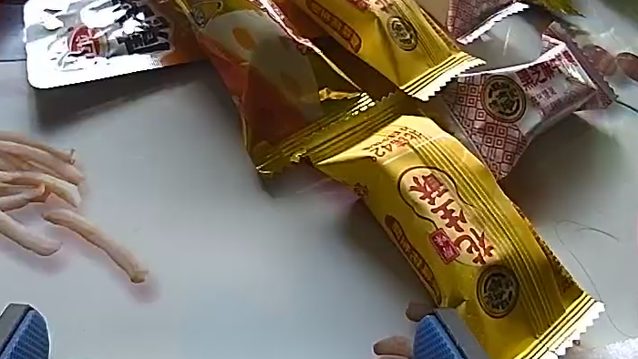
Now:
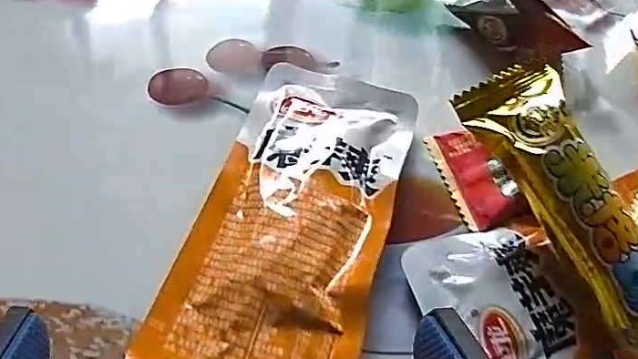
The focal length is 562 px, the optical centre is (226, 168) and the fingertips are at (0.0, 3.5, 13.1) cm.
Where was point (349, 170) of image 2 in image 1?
out of view
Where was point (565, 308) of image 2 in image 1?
[160, 22]
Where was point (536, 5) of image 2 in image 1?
out of view
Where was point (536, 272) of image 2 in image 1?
[142, 2]
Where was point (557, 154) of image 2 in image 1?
out of view
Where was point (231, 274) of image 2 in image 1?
out of view
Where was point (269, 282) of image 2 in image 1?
out of view
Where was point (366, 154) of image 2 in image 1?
out of view
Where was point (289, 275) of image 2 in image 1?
out of view
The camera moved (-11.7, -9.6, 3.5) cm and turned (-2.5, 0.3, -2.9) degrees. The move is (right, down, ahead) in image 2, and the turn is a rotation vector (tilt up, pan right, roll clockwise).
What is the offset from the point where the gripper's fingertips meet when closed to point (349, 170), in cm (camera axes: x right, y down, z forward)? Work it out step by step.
Match in image 1: out of view, so can't triangulate
Estimated depth ≈ 16.3 cm
Right of the camera = (x - centre x) · depth / focal length = (349 - 226) · 16.3 / 562 = 3.6 cm
Down from the camera = (y - centre y) · depth / focal length = (170 - 168) · 16.3 / 562 = 0.1 cm
Offset = (right, down, depth) - fingertips = (3.6, 0.1, 16.3) - (0.0, 3.5, 13.1) = (3.6, -3.4, 3.2) cm
Is that point where the fingertips would close? no
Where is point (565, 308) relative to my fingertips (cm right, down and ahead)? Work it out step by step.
Match in image 1: (160, 22)
Lens distortion: too large to triangulate
Estimated depth ≈ 13.8 cm
Right of the camera ≈ 9.9 cm
Down from the camera ≈ 4.1 cm
Offset = (right, down, depth) - fingertips = (9.9, 4.1, 13.8) - (0.0, 3.5, 13.1) = (9.9, 0.6, 0.7) cm
Is that point where the fingertips would close? no
